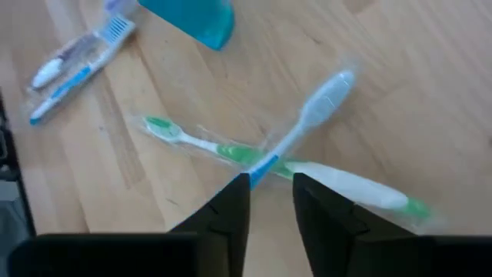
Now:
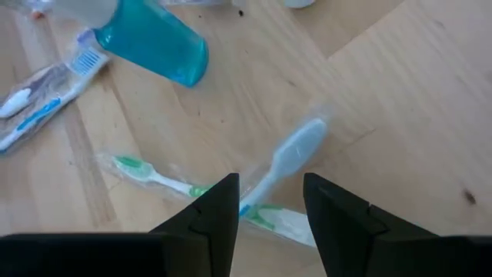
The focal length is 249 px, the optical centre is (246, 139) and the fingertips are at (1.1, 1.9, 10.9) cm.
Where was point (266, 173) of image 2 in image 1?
[293, 127]
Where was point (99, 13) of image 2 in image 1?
out of view
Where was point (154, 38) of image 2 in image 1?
out of view
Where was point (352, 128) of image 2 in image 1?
[379, 84]
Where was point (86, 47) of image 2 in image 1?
[114, 14]
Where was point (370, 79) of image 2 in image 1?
[399, 33]
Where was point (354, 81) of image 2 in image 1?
[382, 36]
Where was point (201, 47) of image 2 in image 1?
[227, 9]
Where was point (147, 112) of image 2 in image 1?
[175, 76]
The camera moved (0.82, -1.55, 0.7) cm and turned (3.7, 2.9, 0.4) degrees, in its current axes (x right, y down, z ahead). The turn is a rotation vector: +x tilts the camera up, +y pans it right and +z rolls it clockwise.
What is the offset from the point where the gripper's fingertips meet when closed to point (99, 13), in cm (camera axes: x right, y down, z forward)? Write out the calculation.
Match in image 1: out of view, so can't triangulate
Estimated depth ≈ 10.1 cm
Right of the camera = (x − centre x) × depth ÷ focal length = (99 − 246) × 10.1 ÷ 249 = -6.0 cm
Down from the camera = (y − centre y) × depth ÷ focal length = (13 − 139) × 10.1 ÷ 249 = -5.1 cm
From the fingertips = (right, down, depth) − fingertips = (-6.0, -5.1, 10.1) − (1.1, 1.9, 10.9) = (-7.1, -7.0, -0.8) cm
Would the fingertips close on that exact spot? no
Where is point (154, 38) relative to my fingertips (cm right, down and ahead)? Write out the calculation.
Match in image 1: out of view, so can't triangulate
Estimated depth ≈ 12.6 cm
Right of the camera = (x − centre x) × depth ÷ focal length = (154 − 246) × 12.6 ÷ 249 = -4.7 cm
Down from the camera = (y − centre y) × depth ÷ focal length = (38 − 139) × 12.6 ÷ 249 = -5.1 cm
From the fingertips = (right, down, depth) − fingertips = (-4.7, -5.1, 12.6) − (1.1, 1.9, 10.9) = (-5.8, -7.0, 1.7) cm
Would the fingertips close on that exact spot? no
